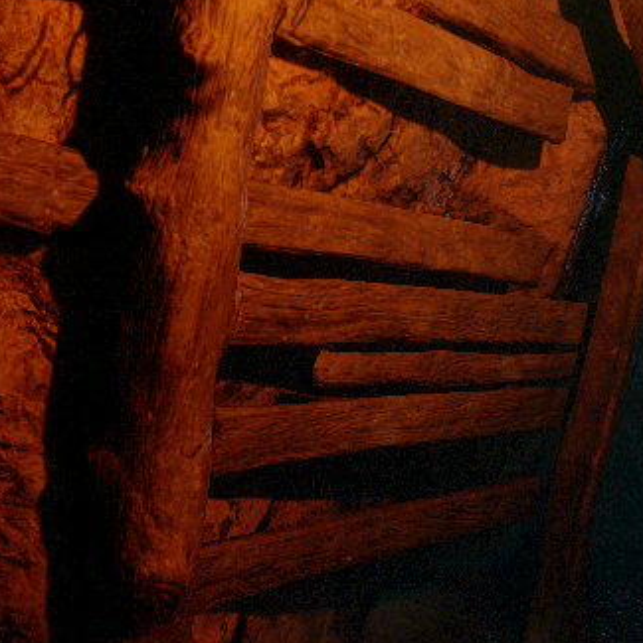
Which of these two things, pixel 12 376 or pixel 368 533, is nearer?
pixel 12 376

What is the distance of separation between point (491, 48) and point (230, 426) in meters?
1.95

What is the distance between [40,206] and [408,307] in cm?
156

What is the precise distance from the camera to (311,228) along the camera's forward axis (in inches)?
90.3

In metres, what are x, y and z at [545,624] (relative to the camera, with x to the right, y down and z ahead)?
(1.27, 1.73, 3.71)

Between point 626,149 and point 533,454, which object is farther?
point 533,454

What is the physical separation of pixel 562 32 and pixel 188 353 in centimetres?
244

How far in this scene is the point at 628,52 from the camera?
3330 mm

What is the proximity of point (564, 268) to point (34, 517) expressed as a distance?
3221mm

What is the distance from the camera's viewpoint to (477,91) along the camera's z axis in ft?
8.94

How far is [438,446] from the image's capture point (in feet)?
13.7

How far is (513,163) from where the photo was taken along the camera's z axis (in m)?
3.44

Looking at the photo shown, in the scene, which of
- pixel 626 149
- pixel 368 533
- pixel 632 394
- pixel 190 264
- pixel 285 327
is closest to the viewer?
pixel 190 264

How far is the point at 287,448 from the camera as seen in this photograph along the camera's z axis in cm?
245

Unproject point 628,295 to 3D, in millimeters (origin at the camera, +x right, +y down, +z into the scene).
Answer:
(1588, -133, 3427)

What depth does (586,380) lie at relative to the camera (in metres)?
3.57

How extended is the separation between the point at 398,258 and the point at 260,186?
74cm

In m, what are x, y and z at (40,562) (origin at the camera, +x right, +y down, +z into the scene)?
(-0.88, 0.76, 1.92)

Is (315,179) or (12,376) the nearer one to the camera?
(12,376)

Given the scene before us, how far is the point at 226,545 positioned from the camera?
7.71 feet

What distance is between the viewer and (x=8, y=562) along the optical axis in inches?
74.4

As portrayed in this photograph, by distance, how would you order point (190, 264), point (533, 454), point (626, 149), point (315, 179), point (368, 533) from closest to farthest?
point (190, 264)
point (315, 179)
point (368, 533)
point (626, 149)
point (533, 454)

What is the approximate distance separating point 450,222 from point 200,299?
1.47m
